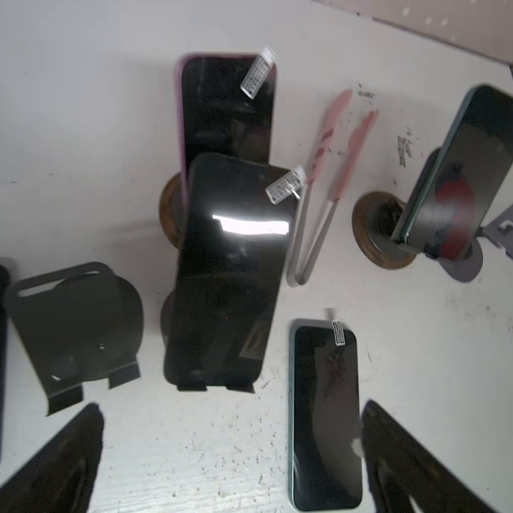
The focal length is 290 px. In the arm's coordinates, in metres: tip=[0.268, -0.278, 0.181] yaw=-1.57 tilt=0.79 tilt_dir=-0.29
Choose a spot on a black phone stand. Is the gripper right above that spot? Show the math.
Black phone stand: pixel (194, 387)
Where the gripper would land: (180, 378)
Offset right in the picture: about 0.011 m
Offset up in the picture: about -0.006 m
Picture right, in the arm's axes = (cos(yaw), sin(yaw)) = (cos(-1.57), sin(-1.57)) = (0.001, -1.000)
Picture up, in the arm's axes = (-sin(yaw), cos(yaw)) = (1.000, 0.001)
Move = offset right * picture right + offset up * picture up = 0.011 * (0.001, -1.000) + (-0.006) * (1.000, 0.001) = (-0.006, -0.011) m
Target = tip + move = (0.268, -0.278) + (-0.006, -0.011) = (0.262, -0.289) m
Length of the move = sqrt((-0.006)^2 + (-0.011)^2) = 0.013 m
Lined up (within 0.02 m)? 0.013 < 0.02, so yes
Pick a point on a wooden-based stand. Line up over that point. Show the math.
Wooden-based stand: pixel (371, 240)
Where the gripper would land: (180, 378)
Offset right in the picture: about 0.222 m
Offset up in the picture: about 0.127 m
Picture right, in the arm's axes = (cos(yaw), sin(yaw)) = (cos(-1.57), sin(-1.57)) = (0.001, -1.000)
Picture up, in the arm's axes = (-sin(yaw), cos(yaw)) = (1.000, 0.001)
Move = offset right * picture right + offset up * picture up = 0.222 * (0.001, -1.000) + 0.127 * (1.000, 0.001) = (0.127, -0.222) m
Target = tip + move = (0.268, -0.278) + (0.127, -0.222) = (0.395, -0.500) m
Length of the move = sqrt(0.127^2 + (-0.222)^2) = 0.256 m
Lined up before moving (within 0.02 m)? 0.256 >= 0.02, so no
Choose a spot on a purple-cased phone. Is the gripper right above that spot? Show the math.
Purple-cased phone: pixel (227, 106)
Where the gripper would land: (180, 378)
Offset right in the picture: about 0.018 m
Offset up in the picture: about 0.165 m
Picture right, in the arm's axes = (cos(yaw), sin(yaw)) = (cos(-1.57), sin(-1.57)) = (0.001, -1.000)
Picture up, in the arm's axes = (-sin(yaw), cos(yaw)) = (1.000, 0.001)
Move = offset right * picture right + offset up * picture up = 0.018 * (0.001, -1.000) + 0.165 * (1.000, 0.001) = (0.165, -0.018) m
Target = tip + move = (0.268, -0.278) + (0.165, -0.018) = (0.433, -0.296) m
Length of the move = sqrt(0.165^2 + (-0.018)^2) = 0.166 m
Lined up (within 0.02 m)? 0.166 >= 0.02, so no
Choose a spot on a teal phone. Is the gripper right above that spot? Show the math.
Teal phone: pixel (464, 163)
Where the gripper would land: (180, 378)
Offset right in the picture: about 0.250 m
Offset up in the picture: about 0.169 m
Picture right, in the arm's axes = (cos(yaw), sin(yaw)) = (cos(-1.57), sin(-1.57)) = (0.001, -1.000)
Picture up, in the arm's axes = (-sin(yaw), cos(yaw)) = (1.000, 0.001)
Move = offset right * picture right + offset up * picture up = 0.250 * (0.001, -1.000) + 0.169 * (1.000, 0.001) = (0.169, -0.250) m
Target = tip + move = (0.268, -0.278) + (0.169, -0.250) = (0.437, -0.528) m
Length of the move = sqrt(0.169^2 + (-0.250)^2) = 0.302 m
Lined up (within 0.02 m)? 0.302 >= 0.02, so no
